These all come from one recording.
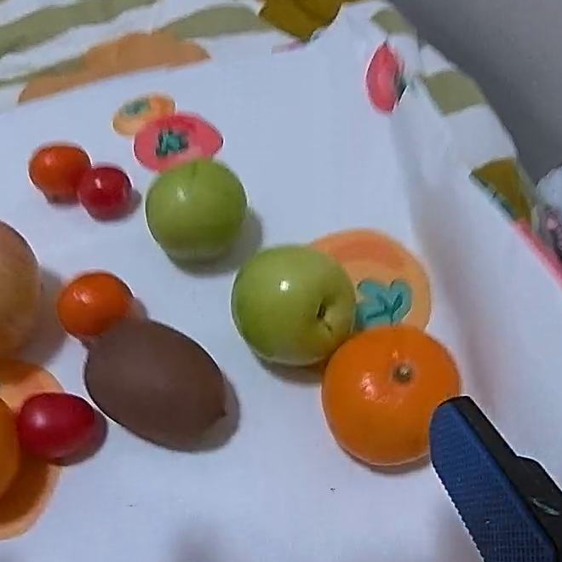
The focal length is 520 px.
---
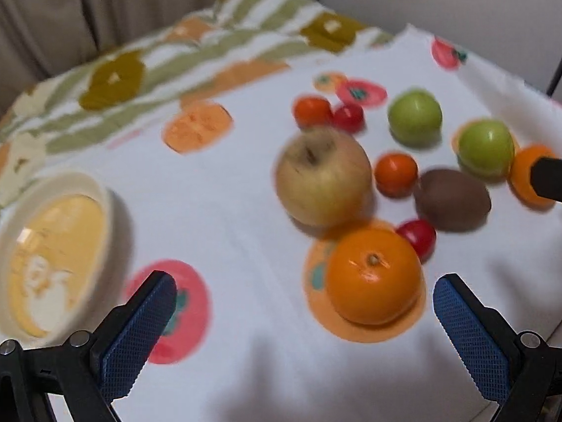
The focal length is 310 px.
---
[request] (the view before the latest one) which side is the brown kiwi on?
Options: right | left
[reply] left
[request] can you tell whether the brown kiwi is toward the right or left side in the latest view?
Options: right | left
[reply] right
